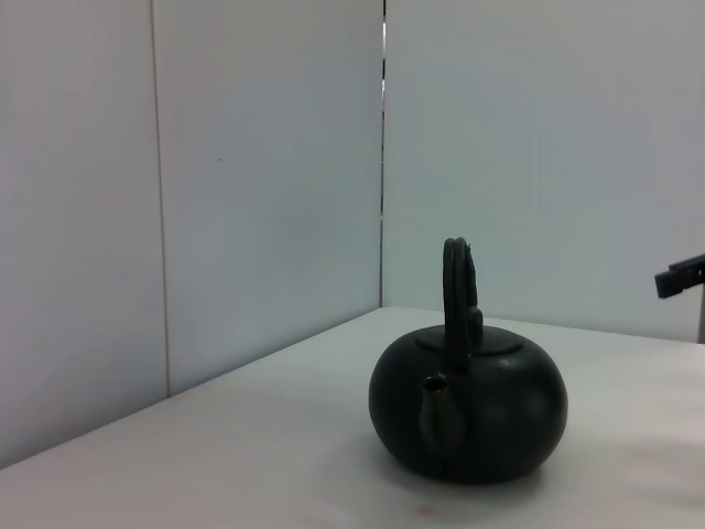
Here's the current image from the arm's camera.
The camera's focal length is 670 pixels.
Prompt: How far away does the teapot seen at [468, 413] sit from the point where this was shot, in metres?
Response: Close to 0.410 metres.

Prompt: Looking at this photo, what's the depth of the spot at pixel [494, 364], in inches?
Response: The spot at pixel [494, 364] sits about 16.5 inches away.

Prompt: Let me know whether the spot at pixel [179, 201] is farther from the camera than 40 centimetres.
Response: yes

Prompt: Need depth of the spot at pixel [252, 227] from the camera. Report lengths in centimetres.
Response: 70.2 centimetres from the camera.

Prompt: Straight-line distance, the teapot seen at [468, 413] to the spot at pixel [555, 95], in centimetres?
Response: roughly 52.5 centimetres

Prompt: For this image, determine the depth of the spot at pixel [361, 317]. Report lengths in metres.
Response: Depth: 0.902 metres.

